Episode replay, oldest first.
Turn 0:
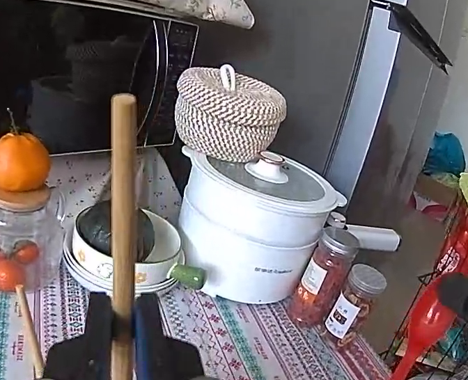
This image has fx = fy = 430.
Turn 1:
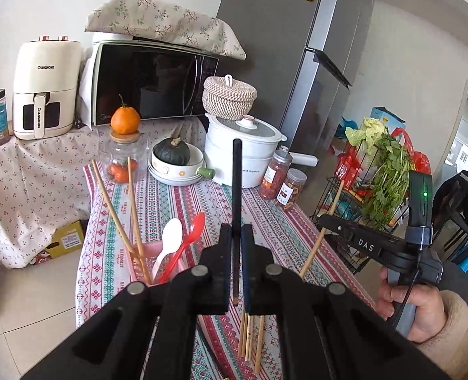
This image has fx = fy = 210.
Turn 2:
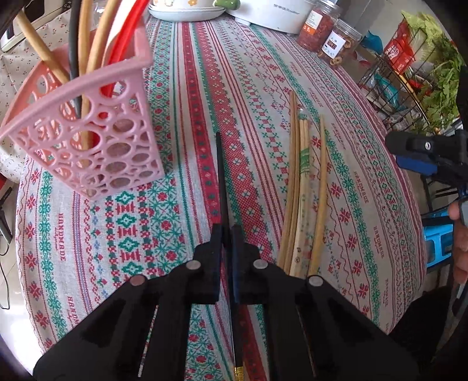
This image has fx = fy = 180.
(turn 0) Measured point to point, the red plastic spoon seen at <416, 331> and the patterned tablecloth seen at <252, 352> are 35 cm apart.
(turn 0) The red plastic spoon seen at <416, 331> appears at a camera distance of 22 cm.
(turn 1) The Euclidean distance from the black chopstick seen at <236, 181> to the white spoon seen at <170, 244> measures 18 cm.
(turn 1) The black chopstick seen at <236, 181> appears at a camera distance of 13 cm.
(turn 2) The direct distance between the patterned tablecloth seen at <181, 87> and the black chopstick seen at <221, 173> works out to 11 cm.
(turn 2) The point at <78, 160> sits 7 cm from the camera.
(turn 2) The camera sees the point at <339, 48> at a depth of 23 cm.
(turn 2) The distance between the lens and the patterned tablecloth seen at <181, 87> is 17 cm.
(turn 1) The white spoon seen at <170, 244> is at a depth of 27 cm.
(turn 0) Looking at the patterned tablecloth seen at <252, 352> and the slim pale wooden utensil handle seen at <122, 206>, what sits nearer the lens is the slim pale wooden utensil handle.
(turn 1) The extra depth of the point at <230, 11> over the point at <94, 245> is 40 cm.
